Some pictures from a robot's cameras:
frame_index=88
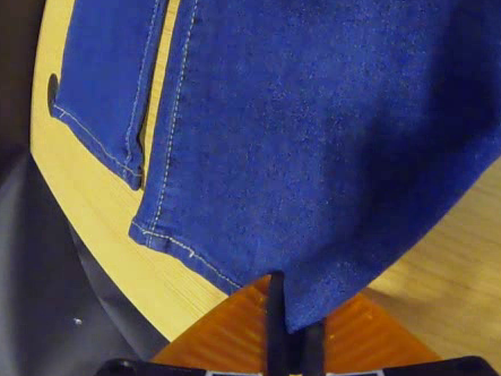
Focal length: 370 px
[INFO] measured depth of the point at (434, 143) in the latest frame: 10.1 cm
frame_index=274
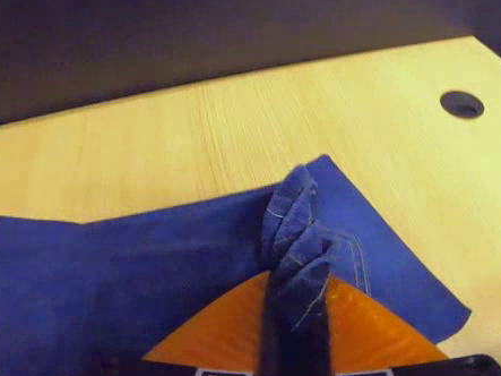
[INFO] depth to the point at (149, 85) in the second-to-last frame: 20.6 cm
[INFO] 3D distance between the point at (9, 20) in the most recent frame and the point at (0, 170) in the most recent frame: 19.2 cm
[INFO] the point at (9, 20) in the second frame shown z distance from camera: 23.6 cm
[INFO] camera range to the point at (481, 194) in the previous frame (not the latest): 9.7 cm
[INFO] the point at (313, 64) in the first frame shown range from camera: 12.3 cm
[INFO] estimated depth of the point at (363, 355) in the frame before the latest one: 8.6 cm
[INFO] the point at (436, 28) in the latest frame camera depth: 36.2 cm
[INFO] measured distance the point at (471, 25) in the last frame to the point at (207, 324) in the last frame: 47.2 cm
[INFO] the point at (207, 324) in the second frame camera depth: 11.0 cm
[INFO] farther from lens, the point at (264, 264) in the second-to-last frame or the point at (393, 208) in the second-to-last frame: The point at (264, 264) in the second-to-last frame
